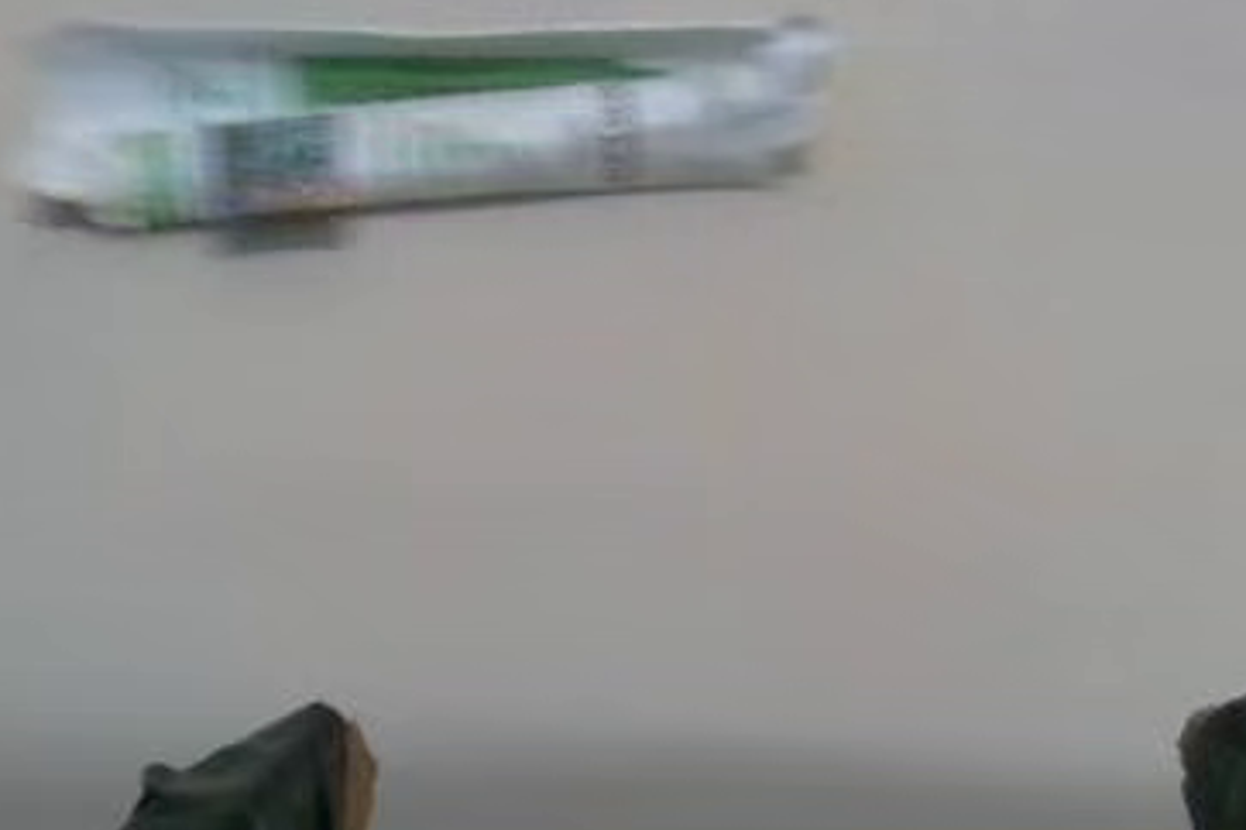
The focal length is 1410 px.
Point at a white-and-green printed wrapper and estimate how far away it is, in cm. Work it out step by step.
Pixel: (163, 128)
Endpoints: (32, 127), (814, 123)
Span in the image = sqrt((814 - 32)^2 + (127 - 123)^2) = 782 px
Real span: about 14.4 cm
Depth = focal length * real span / span in the image = 1410 * 14.4 / 782 = 26.0 cm
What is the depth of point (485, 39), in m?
0.257
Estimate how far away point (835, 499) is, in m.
0.220
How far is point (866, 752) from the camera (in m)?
0.198
